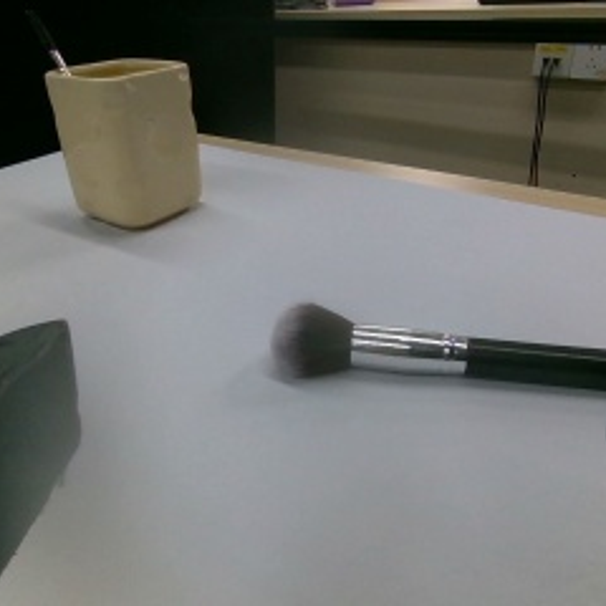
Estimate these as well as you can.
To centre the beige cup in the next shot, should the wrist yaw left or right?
left

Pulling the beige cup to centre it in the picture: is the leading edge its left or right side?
right

